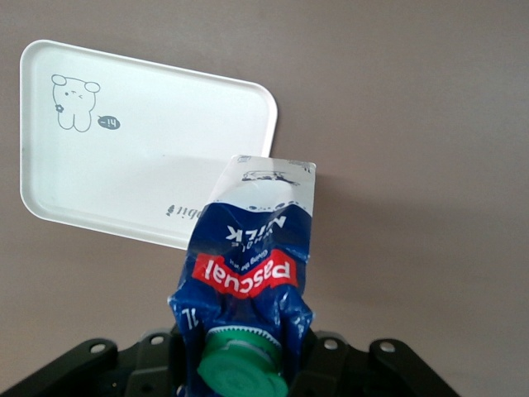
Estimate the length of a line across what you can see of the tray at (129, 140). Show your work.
True size ~ 22.4 cm
Opposite edges: (118, 234), (154, 63)
Size in the image = sqrt((154 - 118)**2 + (234 - 63)**2) = 175 px
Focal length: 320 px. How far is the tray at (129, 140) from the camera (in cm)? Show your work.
Depth = focal length * true size / size in the image = 320 * 22.4 / 175 = 41.0 cm
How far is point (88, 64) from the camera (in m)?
0.380
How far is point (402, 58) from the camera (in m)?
0.361
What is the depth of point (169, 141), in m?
0.397
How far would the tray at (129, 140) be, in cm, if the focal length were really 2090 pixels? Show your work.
Depth = focal length * true size / size in the image = 2090 * 22.4 / 175 = 267.5 cm
